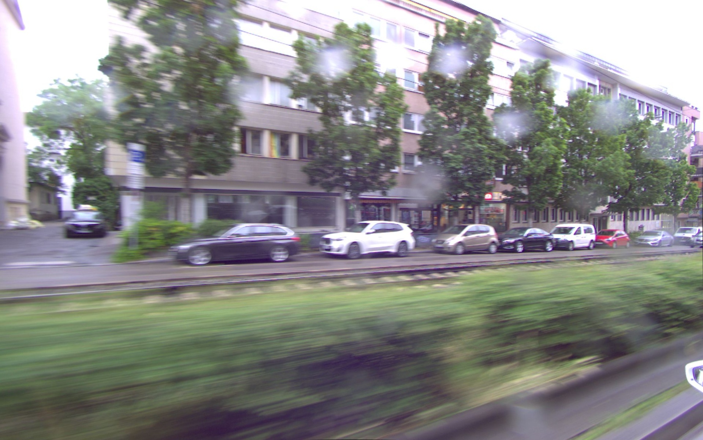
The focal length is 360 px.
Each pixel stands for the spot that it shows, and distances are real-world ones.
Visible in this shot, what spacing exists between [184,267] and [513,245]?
17.4 m

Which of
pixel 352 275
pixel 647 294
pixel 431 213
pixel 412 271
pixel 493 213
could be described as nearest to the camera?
pixel 647 294

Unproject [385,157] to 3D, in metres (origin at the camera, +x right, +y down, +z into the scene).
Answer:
(1.70, -3.46, 19.88)

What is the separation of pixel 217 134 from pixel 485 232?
1440cm

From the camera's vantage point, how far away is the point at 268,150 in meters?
20.6

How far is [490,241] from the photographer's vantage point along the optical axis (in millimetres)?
19825

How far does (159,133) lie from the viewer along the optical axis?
14.1 m

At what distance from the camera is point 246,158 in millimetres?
19676

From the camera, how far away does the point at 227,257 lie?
12.7 metres

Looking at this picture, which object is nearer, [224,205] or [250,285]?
[250,285]

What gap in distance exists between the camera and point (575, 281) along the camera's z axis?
3696 millimetres

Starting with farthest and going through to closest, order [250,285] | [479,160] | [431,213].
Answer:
[431,213]
[479,160]
[250,285]

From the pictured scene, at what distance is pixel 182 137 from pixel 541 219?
32.8 meters

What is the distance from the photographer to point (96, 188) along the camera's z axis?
34.4m

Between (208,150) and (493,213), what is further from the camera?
(493,213)

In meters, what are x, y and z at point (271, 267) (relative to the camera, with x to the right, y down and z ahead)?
(-2.69, 1.40, 11.69)

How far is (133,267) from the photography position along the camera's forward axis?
11456 millimetres

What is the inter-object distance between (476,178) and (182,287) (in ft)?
67.9

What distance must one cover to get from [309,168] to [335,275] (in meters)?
9.90

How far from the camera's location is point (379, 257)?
15.8m

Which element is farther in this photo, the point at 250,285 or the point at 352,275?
the point at 352,275

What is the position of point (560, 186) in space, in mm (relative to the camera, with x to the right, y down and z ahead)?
(17254, -2919, 30240)

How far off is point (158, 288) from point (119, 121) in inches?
365
